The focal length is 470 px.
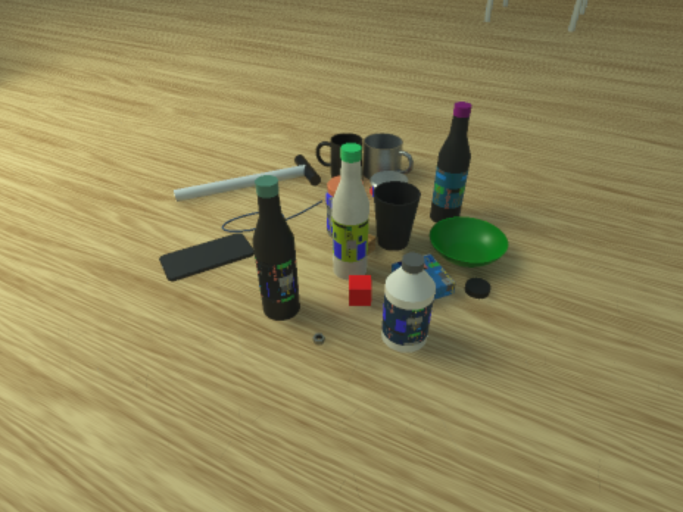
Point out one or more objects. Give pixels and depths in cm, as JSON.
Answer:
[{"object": "mug", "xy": [383, 158], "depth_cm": 105.0}, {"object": "hammer", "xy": [249, 181], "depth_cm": 105.3}, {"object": "cup", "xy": [395, 217], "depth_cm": 82.5}, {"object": "phone", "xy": [205, 256], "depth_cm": 85.7}]

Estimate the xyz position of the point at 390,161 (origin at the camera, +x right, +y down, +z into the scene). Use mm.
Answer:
(109, -210, 1058)

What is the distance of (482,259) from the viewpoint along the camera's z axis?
33.67 inches

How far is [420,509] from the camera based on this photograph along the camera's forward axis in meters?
0.509

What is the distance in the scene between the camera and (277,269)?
2.221ft

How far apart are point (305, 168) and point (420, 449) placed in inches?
27.76

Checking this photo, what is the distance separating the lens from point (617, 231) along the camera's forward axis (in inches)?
36.65

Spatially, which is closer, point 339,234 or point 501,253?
point 339,234

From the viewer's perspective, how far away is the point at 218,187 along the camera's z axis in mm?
1032

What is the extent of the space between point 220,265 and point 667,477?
2.352ft

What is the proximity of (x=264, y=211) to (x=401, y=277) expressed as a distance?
0.203m

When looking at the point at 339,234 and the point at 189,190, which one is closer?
the point at 339,234

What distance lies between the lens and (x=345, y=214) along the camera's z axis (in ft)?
2.413

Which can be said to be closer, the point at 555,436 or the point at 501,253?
the point at 555,436

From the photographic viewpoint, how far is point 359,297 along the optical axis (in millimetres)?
755

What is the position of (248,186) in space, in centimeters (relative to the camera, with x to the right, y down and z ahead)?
(-20.8, -15.5, 105.7)

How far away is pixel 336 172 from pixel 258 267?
455 millimetres

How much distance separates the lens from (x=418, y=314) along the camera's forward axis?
64.1 centimetres
